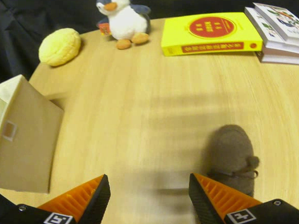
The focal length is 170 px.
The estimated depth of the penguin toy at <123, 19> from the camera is sixteen inches.
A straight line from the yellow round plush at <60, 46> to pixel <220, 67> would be twenty inches long.
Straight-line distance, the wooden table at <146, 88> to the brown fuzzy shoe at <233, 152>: ten inches.
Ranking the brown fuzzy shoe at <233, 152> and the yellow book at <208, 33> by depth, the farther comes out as the yellow book.
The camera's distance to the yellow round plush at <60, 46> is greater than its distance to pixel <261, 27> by six inches.
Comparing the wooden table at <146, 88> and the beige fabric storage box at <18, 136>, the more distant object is the wooden table.
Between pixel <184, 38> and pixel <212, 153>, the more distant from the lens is pixel <184, 38>.
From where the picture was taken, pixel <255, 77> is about thirteen inches away.
